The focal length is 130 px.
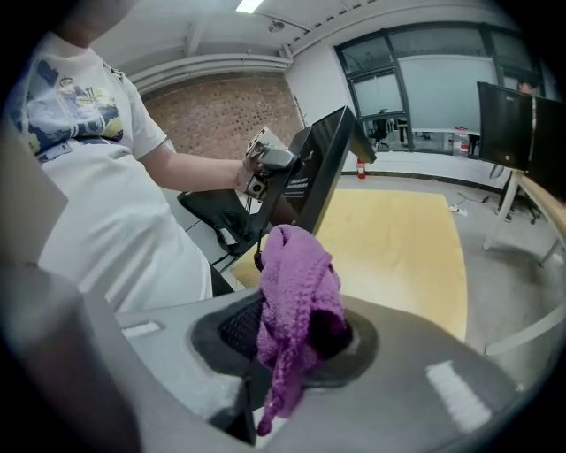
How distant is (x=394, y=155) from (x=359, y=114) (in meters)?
0.916

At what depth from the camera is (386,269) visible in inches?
9.20

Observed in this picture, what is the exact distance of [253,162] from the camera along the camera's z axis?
0.818 ft

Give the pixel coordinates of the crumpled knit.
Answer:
(296,300)

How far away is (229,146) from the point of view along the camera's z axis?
162.0cm

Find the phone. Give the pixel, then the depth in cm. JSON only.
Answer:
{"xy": [323, 167], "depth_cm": 14.0}

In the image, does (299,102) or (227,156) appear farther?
(299,102)

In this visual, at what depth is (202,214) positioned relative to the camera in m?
0.852

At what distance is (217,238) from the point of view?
101.9 cm

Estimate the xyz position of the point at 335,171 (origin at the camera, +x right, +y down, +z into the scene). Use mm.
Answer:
(53, -59, 140)

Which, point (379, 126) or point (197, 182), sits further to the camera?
point (379, 126)

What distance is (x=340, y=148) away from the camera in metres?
0.137

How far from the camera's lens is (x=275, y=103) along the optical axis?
73.42 inches

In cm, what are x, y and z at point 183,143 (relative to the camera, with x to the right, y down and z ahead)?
(-125.5, -97.1, 123.6)

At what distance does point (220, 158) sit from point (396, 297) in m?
2.049

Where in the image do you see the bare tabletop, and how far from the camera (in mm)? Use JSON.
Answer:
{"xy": [397, 248], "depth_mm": 261}

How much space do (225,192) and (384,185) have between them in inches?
84.03

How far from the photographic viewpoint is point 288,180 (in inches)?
7.16

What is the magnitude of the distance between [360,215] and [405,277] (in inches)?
9.63
